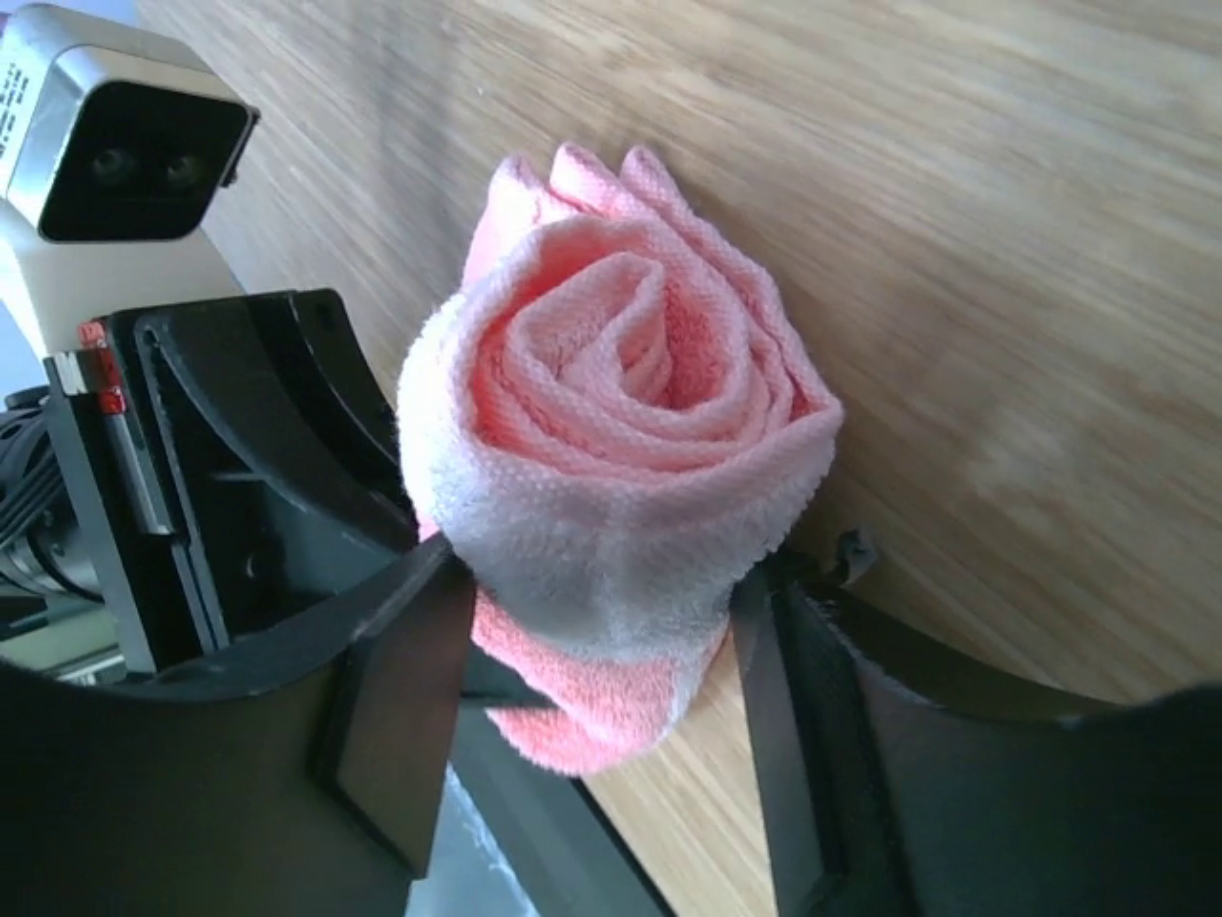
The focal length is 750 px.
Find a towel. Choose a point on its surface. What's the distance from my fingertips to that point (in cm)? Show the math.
Where the fingertips would meet: pixel (599, 548), depth ~ 14.9 cm
Towel: pixel (621, 419), depth ~ 11.3 cm
Forward = object depth - fingertip depth = 11.3 - 14.9 = -3.6 cm
Right of the fingertips ~ 0.4 cm
Down from the fingertips ~ -2.4 cm
Total distance = sqrt(forward**2 + right**2 + down**2) = sqrt((-3.6)**2 + 0.4**2 + (-2.4)**2) = 4.3 cm
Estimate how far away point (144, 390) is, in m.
0.16
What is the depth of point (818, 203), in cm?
11.5
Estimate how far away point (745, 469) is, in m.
0.11
